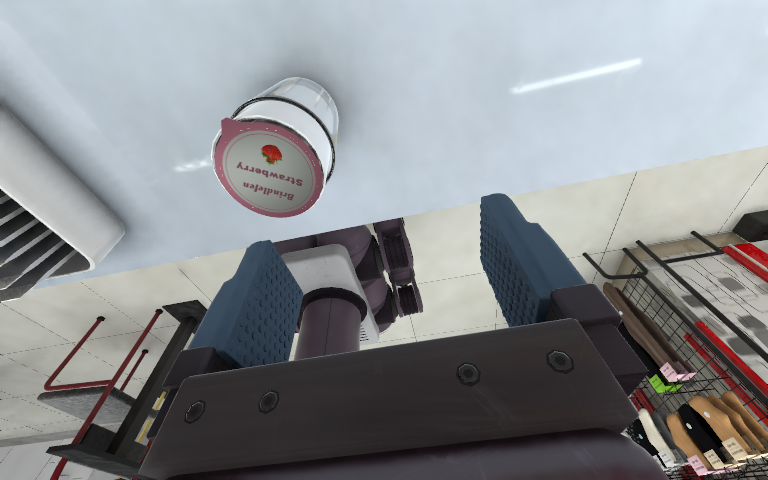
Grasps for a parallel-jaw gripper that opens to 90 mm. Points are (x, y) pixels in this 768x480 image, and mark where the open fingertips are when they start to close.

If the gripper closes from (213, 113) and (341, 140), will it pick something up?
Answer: Yes

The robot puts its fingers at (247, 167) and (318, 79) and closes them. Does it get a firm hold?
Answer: No

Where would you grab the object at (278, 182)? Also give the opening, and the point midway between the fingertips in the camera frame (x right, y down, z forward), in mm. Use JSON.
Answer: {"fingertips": [[218, 113], [333, 184]], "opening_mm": 90, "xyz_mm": [-76, -65, 210]}

